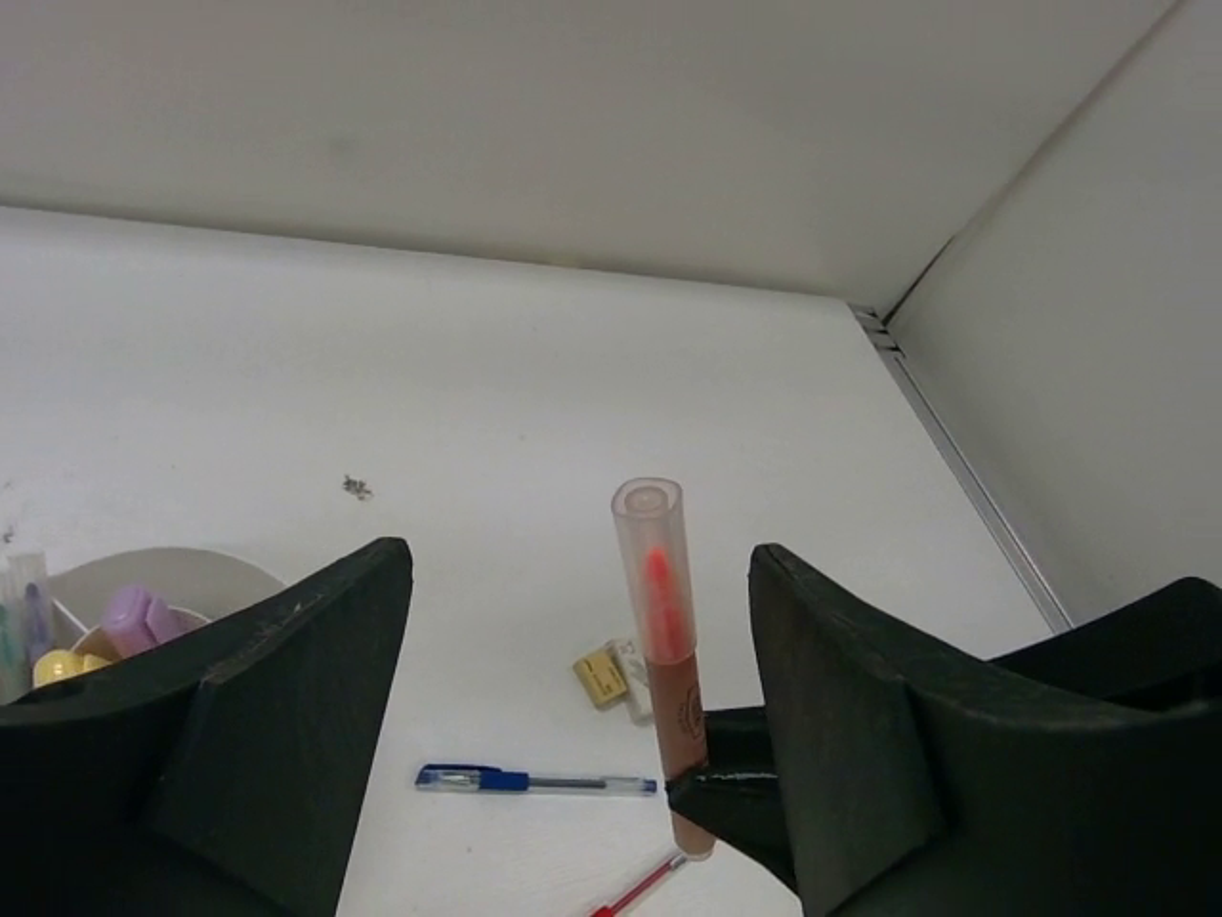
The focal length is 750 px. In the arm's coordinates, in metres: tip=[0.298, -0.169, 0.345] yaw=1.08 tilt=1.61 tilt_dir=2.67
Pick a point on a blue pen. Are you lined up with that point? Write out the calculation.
Blue pen: pixel (447, 778)
Where the gripper would land, going straight down: (353, 900)
Gap right in the picture ≈ 0.038 m
Gap up in the picture ≈ 0.063 m
Picture right, in the arm's axes = (cos(yaw), sin(yaw)) = (cos(1.08), sin(1.08)) = (0.471, 0.882)
Picture up, in the arm's axes = (-sin(yaw), cos(yaw)) = (-0.882, 0.471)
Move = gap right * picture right + gap up * picture up = 0.038 * (0.471, 0.882) + 0.063 * (-0.882, 0.471) = (-0.038, 0.063) m
Goal = tip + move = (0.298, -0.169) + (-0.038, 0.063) = (0.260, -0.106) m
Distance to move = sqrt((-0.038)^2 + 0.063^2) = 0.074 m
Lined up (within 0.02 m)? 0.074 >= 0.02, so no
